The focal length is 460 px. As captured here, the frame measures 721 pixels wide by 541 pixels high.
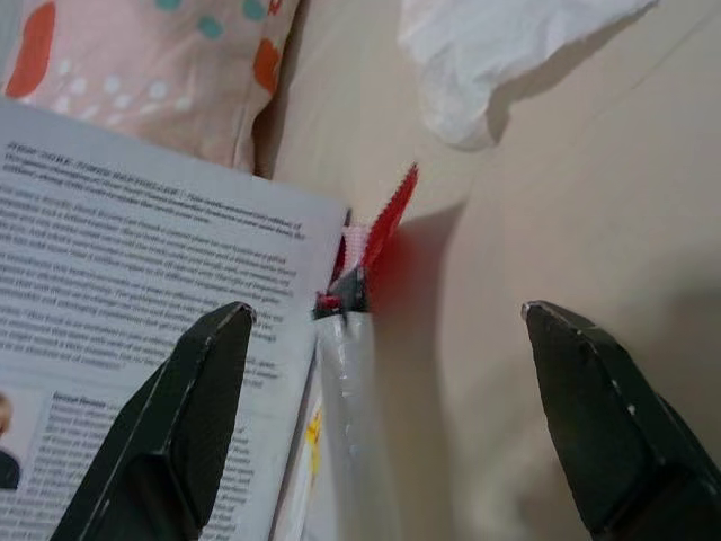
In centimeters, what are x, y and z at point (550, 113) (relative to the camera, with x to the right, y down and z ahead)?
(6.1, -5.1, 15.0)

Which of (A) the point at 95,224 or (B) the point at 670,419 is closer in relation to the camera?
(B) the point at 670,419

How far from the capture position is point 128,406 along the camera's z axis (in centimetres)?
7.2

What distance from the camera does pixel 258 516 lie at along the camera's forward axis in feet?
0.687

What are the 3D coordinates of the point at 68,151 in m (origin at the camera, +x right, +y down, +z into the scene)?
(-0.126, -0.050, 0.197)

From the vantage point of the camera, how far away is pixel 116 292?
7.96 inches

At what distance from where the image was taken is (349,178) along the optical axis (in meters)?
0.249

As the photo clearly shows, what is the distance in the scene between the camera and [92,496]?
0.199 feet

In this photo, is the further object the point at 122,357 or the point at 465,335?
the point at 122,357

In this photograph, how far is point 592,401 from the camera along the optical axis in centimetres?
7.9

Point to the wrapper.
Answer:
[352,372]

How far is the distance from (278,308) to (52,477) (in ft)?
0.394

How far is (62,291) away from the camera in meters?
0.197

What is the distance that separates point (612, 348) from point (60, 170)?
21.6cm

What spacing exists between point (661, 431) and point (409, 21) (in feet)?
0.769

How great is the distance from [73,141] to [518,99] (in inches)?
7.15

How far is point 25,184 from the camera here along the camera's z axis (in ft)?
0.635

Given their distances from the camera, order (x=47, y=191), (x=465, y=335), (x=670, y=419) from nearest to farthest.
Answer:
(x=670, y=419), (x=465, y=335), (x=47, y=191)
